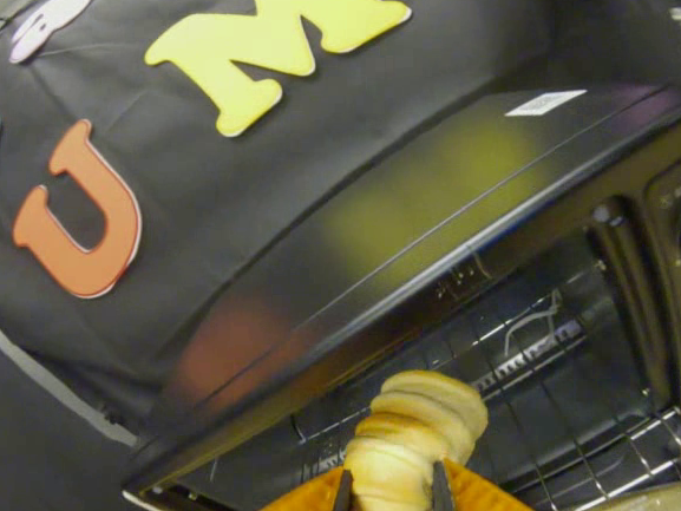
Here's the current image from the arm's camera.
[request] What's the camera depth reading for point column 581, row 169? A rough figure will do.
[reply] Looks like 3 in.
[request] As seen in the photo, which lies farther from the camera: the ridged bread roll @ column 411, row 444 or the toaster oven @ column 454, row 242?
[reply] Farther: the ridged bread roll
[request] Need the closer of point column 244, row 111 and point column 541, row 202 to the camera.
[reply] Point column 541, row 202 is in front.
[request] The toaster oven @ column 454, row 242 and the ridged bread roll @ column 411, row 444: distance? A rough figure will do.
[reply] They're about 4 in apart.
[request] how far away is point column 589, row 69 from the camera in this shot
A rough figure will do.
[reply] It's about 17 in away.
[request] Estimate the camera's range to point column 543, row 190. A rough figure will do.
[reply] Looks like 3 in.
